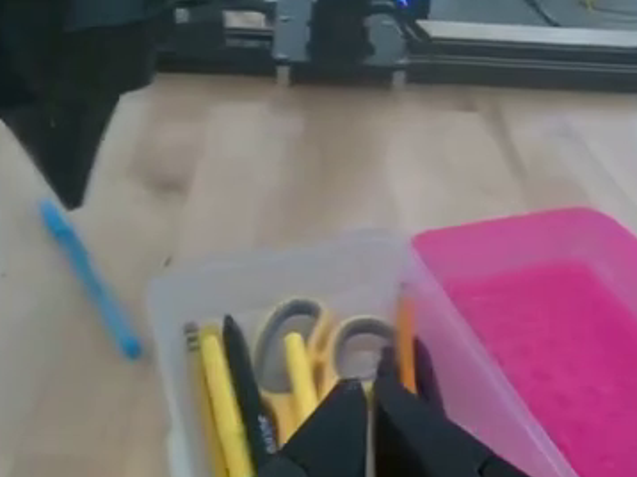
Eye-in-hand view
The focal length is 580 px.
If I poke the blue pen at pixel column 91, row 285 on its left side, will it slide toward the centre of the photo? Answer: Yes
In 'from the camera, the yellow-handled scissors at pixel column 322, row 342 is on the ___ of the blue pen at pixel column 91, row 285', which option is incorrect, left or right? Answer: Left
